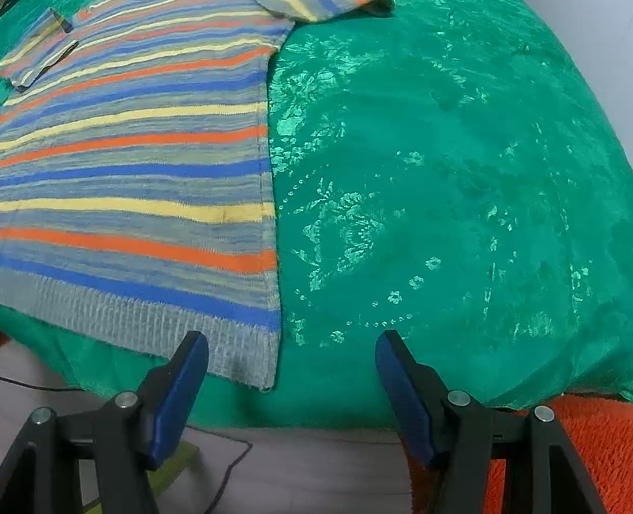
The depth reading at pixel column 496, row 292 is 15.3 centimeters.
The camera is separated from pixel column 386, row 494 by 53.4 centimeters.
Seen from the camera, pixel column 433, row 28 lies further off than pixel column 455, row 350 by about 9.8 centimeters.
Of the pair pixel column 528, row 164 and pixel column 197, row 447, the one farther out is pixel column 197, row 447.
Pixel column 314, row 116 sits 19.2 centimeters from the camera.
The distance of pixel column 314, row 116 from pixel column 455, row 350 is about 16.3 centimeters.
